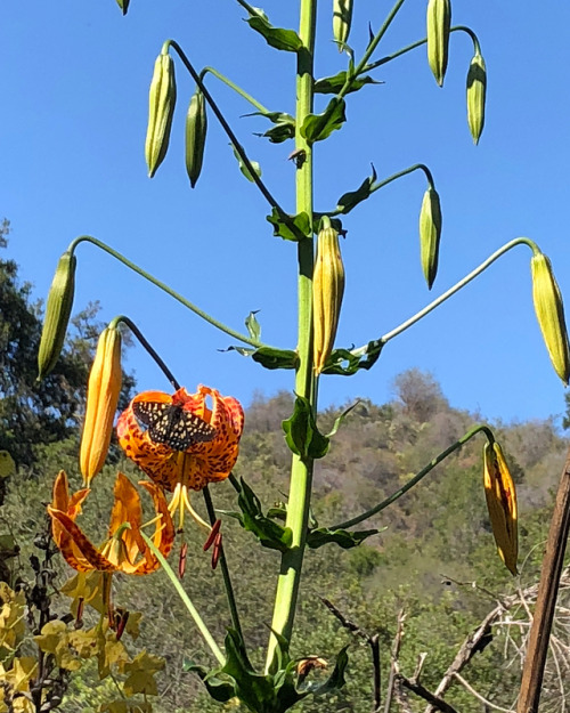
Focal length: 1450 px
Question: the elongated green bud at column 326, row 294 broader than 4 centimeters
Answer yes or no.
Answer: No

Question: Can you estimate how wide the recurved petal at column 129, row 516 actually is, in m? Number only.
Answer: 0.018

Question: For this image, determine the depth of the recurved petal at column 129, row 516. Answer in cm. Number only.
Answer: 86.7

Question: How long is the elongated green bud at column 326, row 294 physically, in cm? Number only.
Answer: 7.9

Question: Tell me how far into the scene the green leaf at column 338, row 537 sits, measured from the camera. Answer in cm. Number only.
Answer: 83.2

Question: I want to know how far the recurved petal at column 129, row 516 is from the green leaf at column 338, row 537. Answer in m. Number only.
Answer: 0.129

